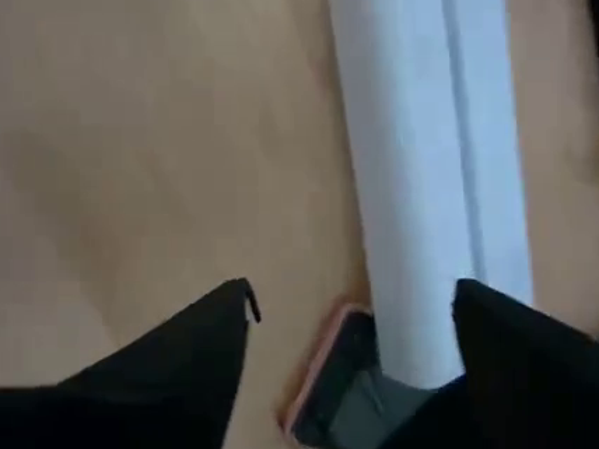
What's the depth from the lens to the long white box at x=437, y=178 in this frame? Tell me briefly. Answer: Estimated at 20.6cm.
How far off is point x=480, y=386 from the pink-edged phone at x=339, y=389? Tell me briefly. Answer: About 14.6cm apart.
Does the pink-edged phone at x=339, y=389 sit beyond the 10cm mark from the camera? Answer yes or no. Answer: yes
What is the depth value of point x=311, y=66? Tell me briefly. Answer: It's 21.3cm away.
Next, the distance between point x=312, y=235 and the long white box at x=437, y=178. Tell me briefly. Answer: Looks like 6.4cm.
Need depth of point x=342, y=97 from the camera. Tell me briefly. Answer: It's roughly 22.2cm from the lens.
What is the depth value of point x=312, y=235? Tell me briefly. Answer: It's about 22.2cm away.
